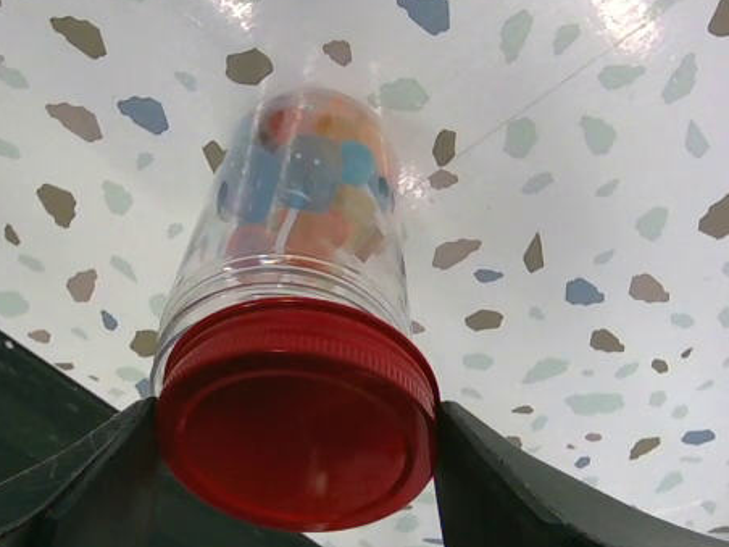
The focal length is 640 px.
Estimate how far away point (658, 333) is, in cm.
27.9
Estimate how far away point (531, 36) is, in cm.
20.3
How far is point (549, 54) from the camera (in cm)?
20.6
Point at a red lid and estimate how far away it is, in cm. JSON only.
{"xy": [299, 402], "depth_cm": 14.0}
